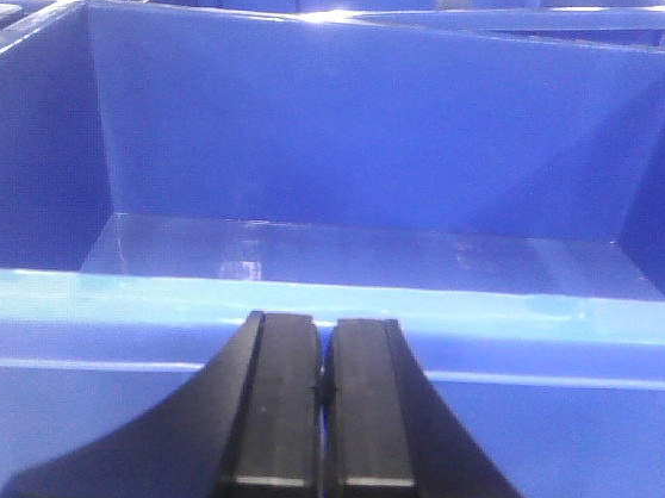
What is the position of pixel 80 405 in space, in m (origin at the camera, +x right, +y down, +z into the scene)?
(-0.067, 0.041, 0.157)

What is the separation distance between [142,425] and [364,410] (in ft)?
0.10

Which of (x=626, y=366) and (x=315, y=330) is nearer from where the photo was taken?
(x=315, y=330)

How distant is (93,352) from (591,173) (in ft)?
1.48

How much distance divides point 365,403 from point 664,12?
53.2 centimetres

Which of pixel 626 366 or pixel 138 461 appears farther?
pixel 626 366

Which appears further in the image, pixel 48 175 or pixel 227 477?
pixel 48 175

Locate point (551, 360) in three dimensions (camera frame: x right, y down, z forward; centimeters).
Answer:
(5.8, 2.9, 16.1)

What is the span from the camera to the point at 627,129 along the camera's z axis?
478 millimetres

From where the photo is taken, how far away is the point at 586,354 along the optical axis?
0.530 ft

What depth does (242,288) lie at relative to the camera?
0.525 feet

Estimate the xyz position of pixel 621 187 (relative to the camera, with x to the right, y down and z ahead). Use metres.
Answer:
(0.242, -0.052, 0.505)

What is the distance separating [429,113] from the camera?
1.509ft

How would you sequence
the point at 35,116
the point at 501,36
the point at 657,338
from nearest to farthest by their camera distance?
1. the point at 657,338
2. the point at 35,116
3. the point at 501,36

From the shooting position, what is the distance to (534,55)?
17.22 inches

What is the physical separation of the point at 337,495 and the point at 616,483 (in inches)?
6.16

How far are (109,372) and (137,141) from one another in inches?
13.34

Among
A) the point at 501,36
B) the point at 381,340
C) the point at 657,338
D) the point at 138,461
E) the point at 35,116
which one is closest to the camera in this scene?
the point at 138,461

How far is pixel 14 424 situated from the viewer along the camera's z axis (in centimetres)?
16.7

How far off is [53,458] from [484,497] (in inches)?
6.21

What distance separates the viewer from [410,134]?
46.8cm

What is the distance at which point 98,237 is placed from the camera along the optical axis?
0.46 m

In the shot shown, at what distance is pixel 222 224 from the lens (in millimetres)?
497
